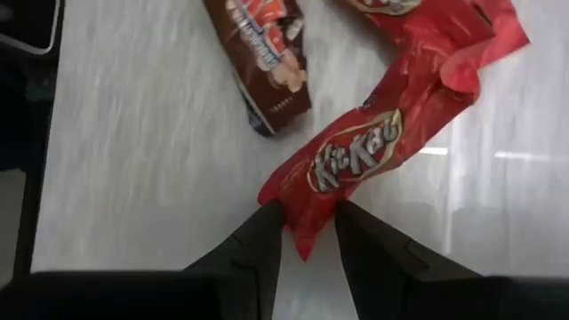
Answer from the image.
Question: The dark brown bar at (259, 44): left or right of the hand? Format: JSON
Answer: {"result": "left"}

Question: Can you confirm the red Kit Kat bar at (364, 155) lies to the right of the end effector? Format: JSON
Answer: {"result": true}

